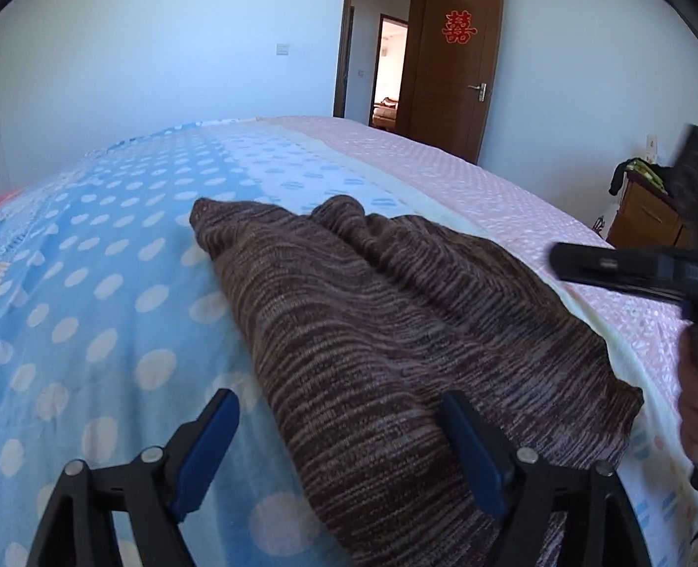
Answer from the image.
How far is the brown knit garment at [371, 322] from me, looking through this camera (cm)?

Around 14.4 centimetres.

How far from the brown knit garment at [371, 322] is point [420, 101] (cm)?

My estimate is 276.2 centimetres.

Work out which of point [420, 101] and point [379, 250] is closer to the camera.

Point [379, 250].

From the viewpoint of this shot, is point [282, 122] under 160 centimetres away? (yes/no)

Yes.

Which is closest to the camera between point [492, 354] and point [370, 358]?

Should be point [370, 358].

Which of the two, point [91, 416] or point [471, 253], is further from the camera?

The farther one is point [471, 253].

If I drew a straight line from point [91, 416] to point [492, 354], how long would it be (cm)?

About 22.7 centimetres, straight-line.

